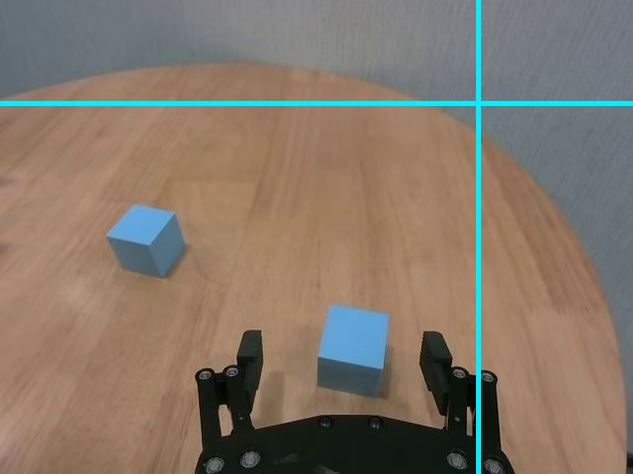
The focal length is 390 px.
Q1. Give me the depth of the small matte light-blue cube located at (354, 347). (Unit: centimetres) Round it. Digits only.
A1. 18

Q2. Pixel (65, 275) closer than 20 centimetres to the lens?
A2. No

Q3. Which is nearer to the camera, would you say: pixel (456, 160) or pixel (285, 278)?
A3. pixel (285, 278)

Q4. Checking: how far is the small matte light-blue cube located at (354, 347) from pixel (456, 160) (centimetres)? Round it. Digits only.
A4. 23

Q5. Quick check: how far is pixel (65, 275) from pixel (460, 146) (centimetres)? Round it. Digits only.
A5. 33

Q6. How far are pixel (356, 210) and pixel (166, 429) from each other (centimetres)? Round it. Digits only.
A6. 19

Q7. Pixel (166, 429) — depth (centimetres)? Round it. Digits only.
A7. 18

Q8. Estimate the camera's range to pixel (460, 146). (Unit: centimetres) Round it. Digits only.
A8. 36

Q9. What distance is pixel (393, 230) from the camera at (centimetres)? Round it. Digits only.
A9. 28

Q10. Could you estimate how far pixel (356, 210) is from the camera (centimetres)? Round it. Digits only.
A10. 29

